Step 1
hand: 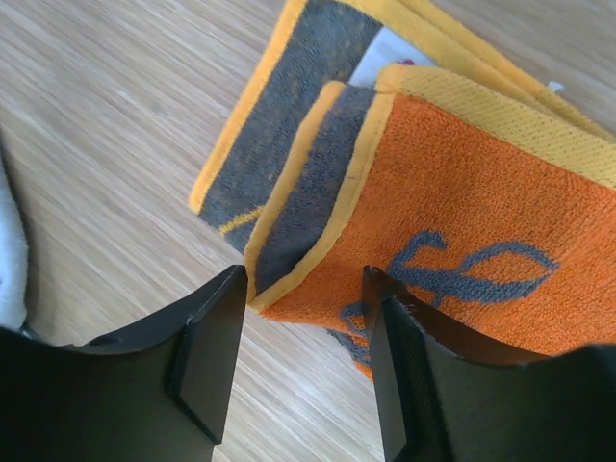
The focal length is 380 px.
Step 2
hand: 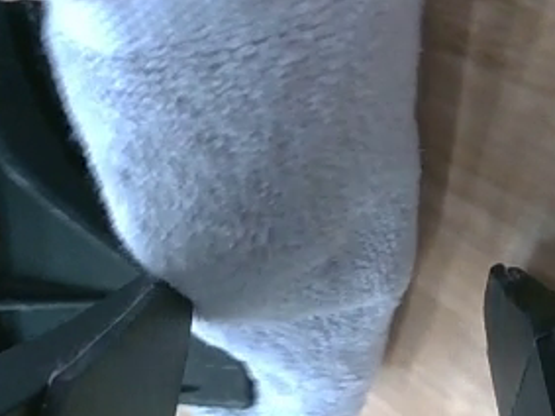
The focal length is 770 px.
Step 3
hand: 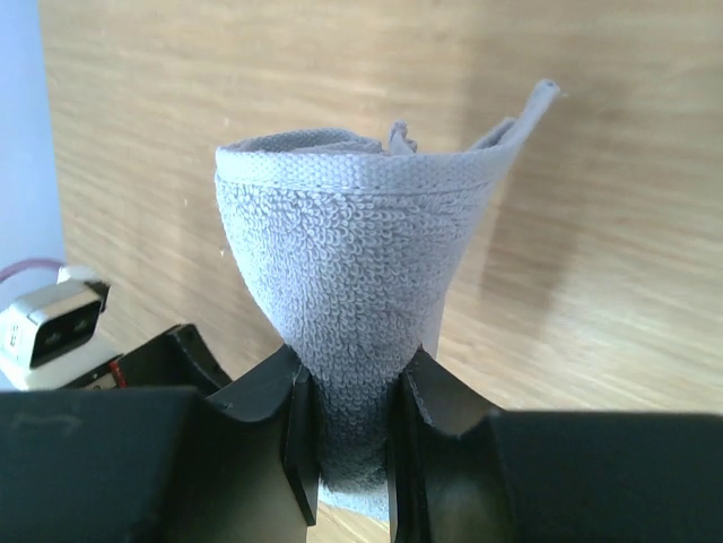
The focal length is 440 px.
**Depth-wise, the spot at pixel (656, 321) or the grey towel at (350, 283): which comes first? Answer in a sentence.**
Pretty sure it's the grey towel at (350, 283).

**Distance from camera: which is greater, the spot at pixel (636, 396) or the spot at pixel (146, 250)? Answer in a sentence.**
I'd go with the spot at pixel (146, 250).

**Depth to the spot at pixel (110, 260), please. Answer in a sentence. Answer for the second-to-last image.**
I'd estimate 18.7 centimetres.

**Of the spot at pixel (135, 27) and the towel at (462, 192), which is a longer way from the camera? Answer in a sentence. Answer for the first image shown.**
The spot at pixel (135, 27) is further.

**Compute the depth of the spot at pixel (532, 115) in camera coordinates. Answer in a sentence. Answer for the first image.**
The depth is 10.4 centimetres.

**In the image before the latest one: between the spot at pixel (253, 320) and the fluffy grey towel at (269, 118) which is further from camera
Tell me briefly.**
the spot at pixel (253, 320)

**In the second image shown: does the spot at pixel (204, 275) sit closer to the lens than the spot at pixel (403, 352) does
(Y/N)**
Y

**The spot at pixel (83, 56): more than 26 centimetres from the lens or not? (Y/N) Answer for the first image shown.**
N

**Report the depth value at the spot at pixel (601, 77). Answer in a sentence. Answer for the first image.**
I'd say 11.8 centimetres.

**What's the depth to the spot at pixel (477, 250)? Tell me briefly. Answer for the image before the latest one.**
Somewhere near 15.6 centimetres.

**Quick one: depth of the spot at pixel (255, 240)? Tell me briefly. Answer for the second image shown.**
Estimated at 13.7 centimetres.

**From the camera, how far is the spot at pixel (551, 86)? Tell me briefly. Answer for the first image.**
Roughly 12.3 centimetres.

